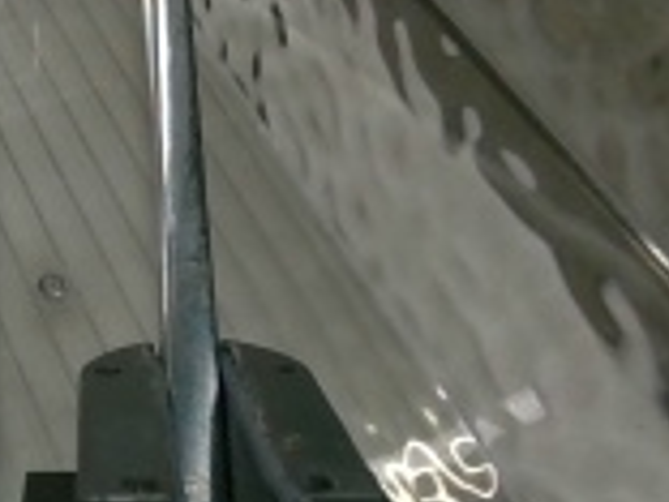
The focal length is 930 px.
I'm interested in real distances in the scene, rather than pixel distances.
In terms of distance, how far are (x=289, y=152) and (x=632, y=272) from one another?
11.1 cm

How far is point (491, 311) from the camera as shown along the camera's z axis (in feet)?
0.670

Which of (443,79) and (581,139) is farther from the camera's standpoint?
(581,139)

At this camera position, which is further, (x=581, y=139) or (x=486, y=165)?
(x=581, y=139)

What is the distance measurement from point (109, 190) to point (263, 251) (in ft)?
0.144

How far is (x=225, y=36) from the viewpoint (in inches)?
10.69

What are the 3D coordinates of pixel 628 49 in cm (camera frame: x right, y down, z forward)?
(6.1, -4.3, 22.8)

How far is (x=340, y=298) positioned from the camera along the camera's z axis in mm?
239

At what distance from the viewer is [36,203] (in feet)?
0.773

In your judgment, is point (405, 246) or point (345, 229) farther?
point (345, 229)

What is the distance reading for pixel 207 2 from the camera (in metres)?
0.277

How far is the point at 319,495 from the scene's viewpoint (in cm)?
7.8

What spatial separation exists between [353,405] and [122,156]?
0.092 meters

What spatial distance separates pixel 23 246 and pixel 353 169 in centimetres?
8.3

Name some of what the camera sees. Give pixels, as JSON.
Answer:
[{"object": "metal chopstick", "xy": [182, 246]}]

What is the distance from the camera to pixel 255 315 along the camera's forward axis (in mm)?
229

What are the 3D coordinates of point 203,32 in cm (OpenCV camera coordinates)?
(-4.0, -6.5, 28.3)

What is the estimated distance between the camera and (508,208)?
19.1cm
